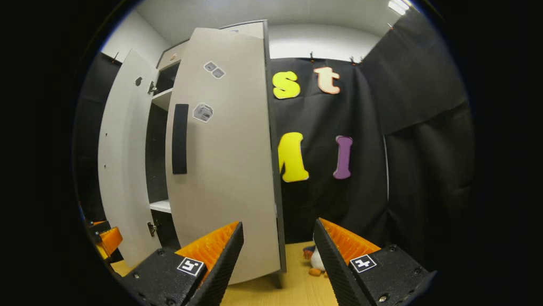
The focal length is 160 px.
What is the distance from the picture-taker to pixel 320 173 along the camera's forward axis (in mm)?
931

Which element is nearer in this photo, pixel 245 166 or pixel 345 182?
pixel 245 166

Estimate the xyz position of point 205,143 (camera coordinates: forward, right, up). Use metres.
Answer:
(0.293, -0.127, 0.022)

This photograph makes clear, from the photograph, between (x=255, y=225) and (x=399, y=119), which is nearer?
(x=255, y=225)

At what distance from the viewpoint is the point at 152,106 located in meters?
0.497

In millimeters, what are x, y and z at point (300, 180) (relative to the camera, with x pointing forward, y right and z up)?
(912, 166, -176)

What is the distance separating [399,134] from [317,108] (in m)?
0.575

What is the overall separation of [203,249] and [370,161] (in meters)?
1.099

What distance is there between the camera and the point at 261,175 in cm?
32.7

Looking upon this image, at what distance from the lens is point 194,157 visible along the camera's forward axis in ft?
0.922

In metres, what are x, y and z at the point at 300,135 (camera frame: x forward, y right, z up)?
(0.929, 0.166, 0.118)

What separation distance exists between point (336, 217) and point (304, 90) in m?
0.968

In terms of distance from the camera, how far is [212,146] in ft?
0.977

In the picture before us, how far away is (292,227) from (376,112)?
1.073 m

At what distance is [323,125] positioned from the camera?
3.126 feet

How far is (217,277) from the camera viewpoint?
0.201 ft

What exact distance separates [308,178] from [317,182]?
0.065 metres

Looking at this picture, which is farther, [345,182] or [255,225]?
[345,182]

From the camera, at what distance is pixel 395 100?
0.720 metres

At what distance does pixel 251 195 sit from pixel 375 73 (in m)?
1.249

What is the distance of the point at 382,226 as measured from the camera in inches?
33.81

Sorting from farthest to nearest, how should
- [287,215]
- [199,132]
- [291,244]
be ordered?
[287,215], [291,244], [199,132]

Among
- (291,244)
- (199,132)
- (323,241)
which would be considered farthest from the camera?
(291,244)
